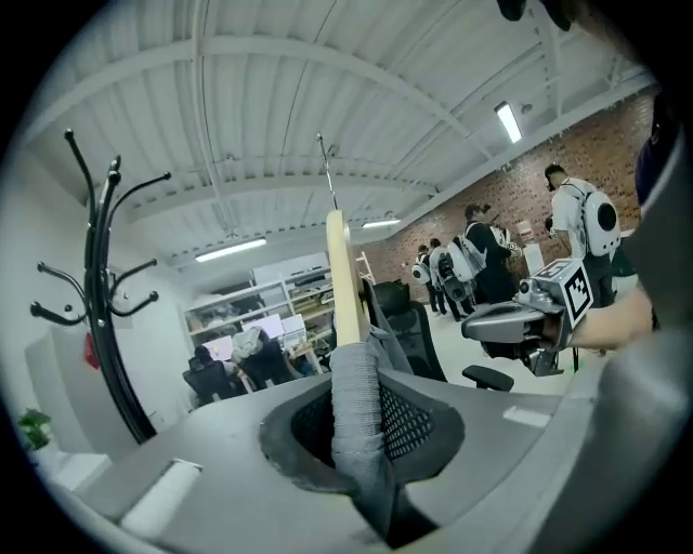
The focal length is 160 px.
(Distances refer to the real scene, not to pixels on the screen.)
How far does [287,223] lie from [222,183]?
1.553 m

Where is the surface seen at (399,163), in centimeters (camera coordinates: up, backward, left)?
(185.4, -222.2, -77.8)

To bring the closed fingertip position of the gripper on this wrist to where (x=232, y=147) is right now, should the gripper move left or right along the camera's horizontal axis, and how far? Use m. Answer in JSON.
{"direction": "left", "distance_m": 1.127}

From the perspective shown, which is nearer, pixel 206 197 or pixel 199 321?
pixel 206 197

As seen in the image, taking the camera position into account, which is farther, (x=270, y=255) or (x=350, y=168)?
(x=270, y=255)

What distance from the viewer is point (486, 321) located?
0.157 m

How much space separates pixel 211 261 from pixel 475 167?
5884 millimetres

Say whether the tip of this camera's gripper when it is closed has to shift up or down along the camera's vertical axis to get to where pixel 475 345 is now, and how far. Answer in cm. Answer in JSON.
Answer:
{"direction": "down", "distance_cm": 78.4}

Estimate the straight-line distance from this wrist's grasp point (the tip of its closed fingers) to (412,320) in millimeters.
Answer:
747

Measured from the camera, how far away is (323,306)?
3.164 m

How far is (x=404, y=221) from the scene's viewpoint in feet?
14.442

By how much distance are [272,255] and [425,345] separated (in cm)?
341.2

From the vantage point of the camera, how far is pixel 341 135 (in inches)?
57.02

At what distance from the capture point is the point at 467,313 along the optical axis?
2.456 metres

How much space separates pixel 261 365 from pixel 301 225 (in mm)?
2725

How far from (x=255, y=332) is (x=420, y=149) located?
3166 millimetres

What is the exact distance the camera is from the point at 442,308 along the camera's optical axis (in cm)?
306.6

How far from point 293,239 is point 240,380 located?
2.670 m

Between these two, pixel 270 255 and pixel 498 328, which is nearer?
pixel 498 328

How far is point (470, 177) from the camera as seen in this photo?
254.6 centimetres

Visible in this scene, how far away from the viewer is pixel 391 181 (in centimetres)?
262.8

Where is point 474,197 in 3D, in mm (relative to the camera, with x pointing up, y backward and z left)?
(1705, -2668, -2564)

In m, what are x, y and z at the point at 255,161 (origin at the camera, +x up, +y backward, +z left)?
(1.275, -1.382, 1.021)

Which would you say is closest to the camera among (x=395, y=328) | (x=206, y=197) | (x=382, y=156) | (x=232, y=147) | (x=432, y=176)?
(x=395, y=328)

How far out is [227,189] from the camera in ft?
4.723

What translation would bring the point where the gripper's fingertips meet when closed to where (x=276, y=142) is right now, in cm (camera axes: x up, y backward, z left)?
(143.6, -115.5, 74.2)

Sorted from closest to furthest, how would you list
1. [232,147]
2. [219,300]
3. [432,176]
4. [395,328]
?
[395,328] < [232,147] < [219,300] < [432,176]
